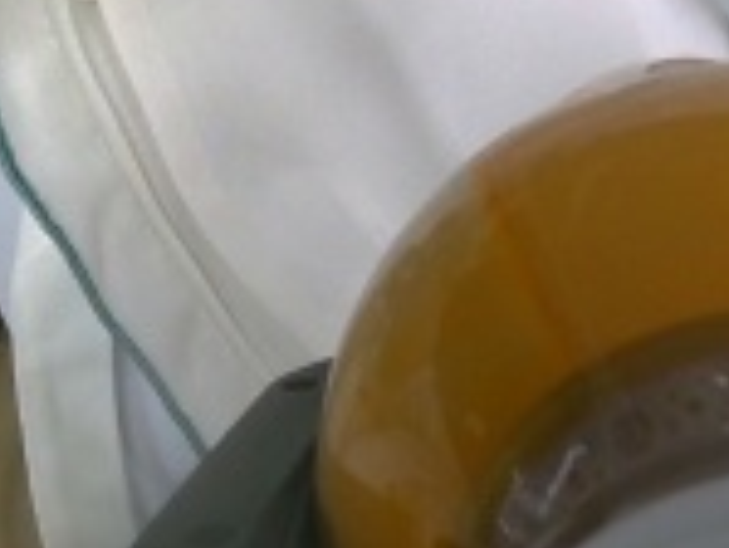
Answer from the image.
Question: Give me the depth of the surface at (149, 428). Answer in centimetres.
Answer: I'd say 31.6 cm.

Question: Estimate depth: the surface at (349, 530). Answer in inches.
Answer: I'd say 3.2 in.

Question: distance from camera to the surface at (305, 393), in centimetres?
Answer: Somewhere near 10.1 cm.

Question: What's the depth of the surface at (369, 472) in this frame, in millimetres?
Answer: Approximately 78 mm.

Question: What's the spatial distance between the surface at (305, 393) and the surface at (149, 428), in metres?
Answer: ~0.224 m

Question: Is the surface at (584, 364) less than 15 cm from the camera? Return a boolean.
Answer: true

